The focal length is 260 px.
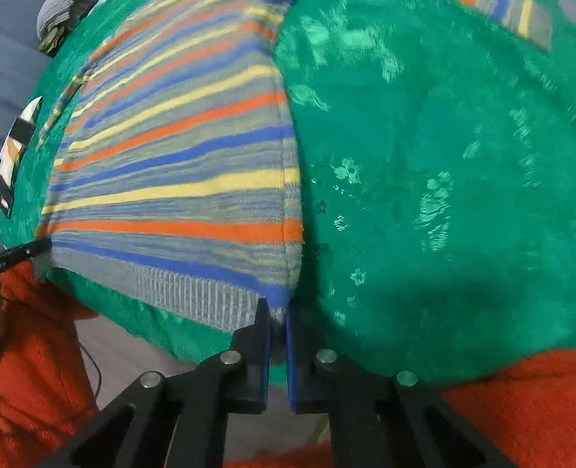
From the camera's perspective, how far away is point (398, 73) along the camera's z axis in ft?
0.419

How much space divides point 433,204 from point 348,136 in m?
0.058

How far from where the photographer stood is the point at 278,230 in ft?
0.403

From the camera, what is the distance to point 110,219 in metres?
0.176

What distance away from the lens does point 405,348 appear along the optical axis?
0.361 feet

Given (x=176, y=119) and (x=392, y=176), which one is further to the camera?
(x=176, y=119)

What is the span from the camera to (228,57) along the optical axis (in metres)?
0.155

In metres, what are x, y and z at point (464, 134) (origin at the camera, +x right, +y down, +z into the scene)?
(0.099, -0.056, 0.111)

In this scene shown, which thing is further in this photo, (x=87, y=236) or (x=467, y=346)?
(x=87, y=236)

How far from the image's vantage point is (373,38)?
5.36 inches

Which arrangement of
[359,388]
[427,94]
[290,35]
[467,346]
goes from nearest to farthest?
[359,388] < [467,346] < [427,94] < [290,35]

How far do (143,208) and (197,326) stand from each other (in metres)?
0.092

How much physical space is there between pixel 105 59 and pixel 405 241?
0.488 meters

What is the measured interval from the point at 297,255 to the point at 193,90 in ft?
0.485

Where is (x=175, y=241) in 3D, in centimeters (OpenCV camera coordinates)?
(-6.8, 0.4, 14.7)

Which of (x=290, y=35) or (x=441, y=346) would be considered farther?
(x=290, y=35)

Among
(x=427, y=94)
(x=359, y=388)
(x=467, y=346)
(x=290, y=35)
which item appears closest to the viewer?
(x=359, y=388)

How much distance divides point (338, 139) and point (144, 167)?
143mm

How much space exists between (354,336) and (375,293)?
0.078ft

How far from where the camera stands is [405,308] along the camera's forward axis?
112 mm

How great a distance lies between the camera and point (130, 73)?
0.218 metres

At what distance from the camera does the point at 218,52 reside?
160 millimetres

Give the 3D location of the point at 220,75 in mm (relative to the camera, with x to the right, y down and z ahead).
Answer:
(-47, -115, 156)
